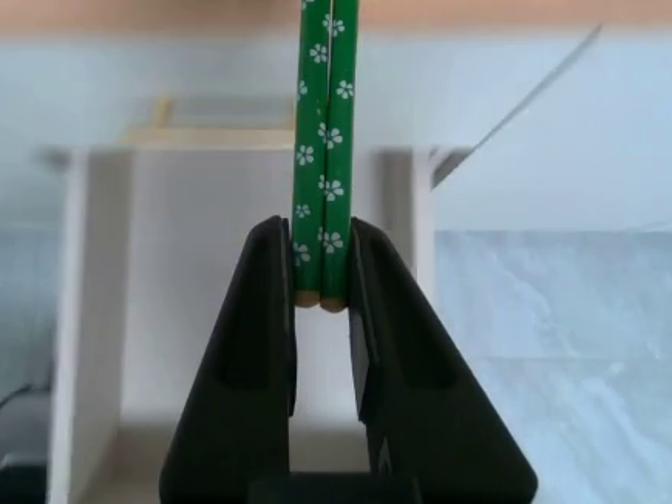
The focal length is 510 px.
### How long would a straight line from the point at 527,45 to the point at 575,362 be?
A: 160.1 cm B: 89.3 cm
B

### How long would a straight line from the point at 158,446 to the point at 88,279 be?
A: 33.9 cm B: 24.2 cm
B

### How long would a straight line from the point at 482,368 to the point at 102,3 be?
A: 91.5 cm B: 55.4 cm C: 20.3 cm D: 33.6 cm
A

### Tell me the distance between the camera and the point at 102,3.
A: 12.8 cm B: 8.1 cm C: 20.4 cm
C

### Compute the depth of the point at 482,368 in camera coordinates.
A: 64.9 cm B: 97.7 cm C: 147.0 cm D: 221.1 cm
B

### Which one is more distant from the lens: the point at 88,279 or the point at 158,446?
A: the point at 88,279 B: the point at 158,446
B

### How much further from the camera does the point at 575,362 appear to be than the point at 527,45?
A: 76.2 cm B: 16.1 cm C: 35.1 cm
A

